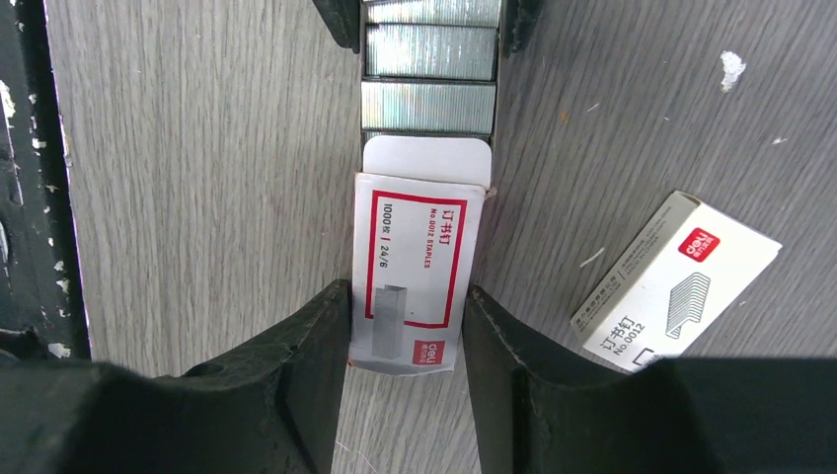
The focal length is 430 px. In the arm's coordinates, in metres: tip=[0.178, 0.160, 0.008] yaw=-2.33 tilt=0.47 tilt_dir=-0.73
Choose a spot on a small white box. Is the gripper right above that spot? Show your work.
Small white box: at (696, 256)
Going straight down, the gripper lands at: (404, 294)
Error right in the image ≈ 0.084 m
Error up in the image ≈ 0.023 m
Image right, in the arm's axes = (cos(yaw), sin(yaw)) = (cos(-2.33), sin(-2.33)) = (-0.688, -0.725)
Image up, in the arm's axes = (-sin(yaw), cos(yaw)) = (0.725, -0.688)
Move = error right × image right + error up × image up = 0.084 × (-0.688, -0.725) + 0.023 × (0.725, -0.688) = (-0.041, -0.077) m
New position = tip + move = (0.178, 0.160) + (-0.041, -0.077) = (0.137, 0.083) m
Distance to move = √((-0.041)² + (-0.077)²) = 0.087 m
Lined up (within 0.02 m)? 0.087 ≥ 0.02, so no
